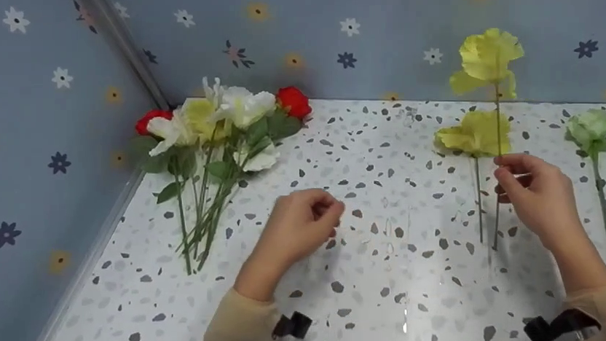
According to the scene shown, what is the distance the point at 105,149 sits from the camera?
2.635 ft

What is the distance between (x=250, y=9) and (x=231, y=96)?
0.160 m

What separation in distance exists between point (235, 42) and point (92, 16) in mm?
247

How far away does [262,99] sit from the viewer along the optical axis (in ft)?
2.343

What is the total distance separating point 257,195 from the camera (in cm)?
71.0

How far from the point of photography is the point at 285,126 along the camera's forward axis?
0.753 metres

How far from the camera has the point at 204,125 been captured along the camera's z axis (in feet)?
2.568

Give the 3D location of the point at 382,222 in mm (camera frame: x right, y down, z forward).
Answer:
(130, 86, 623)

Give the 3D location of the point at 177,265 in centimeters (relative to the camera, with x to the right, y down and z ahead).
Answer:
(-19.7, 15.1, 65.6)

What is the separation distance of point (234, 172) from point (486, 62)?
0.468 metres

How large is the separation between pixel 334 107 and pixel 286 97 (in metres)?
0.109

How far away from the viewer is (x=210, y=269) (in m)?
0.639

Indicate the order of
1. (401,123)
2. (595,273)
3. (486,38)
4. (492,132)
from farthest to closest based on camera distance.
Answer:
(401,123) → (492,132) → (486,38) → (595,273)

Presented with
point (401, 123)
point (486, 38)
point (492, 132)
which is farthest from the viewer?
point (401, 123)

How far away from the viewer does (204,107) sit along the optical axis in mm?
753

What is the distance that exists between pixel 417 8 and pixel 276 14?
24.9cm

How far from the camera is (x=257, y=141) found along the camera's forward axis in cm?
71.9

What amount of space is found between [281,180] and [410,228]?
252 millimetres

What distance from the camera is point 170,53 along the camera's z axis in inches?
32.30

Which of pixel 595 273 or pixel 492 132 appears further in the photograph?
pixel 492 132

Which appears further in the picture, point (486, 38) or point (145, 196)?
point (145, 196)

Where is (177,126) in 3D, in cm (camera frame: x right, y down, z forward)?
(-23.5, -8.4, 76.5)
